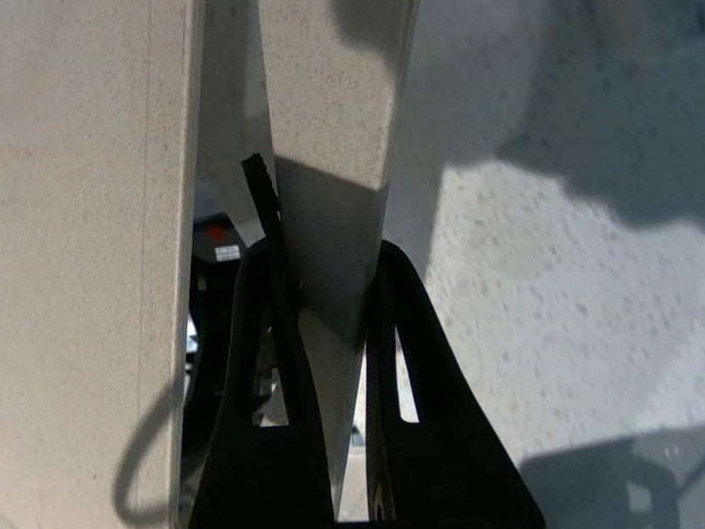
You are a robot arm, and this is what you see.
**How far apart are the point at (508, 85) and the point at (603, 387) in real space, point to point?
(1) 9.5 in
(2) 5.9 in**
2

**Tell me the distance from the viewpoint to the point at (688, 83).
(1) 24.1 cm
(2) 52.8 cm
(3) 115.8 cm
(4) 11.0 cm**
1

